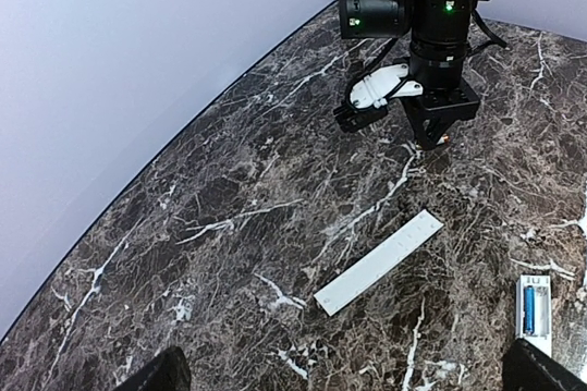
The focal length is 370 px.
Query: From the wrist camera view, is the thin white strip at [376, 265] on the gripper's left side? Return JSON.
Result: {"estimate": false}
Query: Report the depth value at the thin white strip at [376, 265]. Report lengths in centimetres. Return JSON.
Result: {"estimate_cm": 36.5}
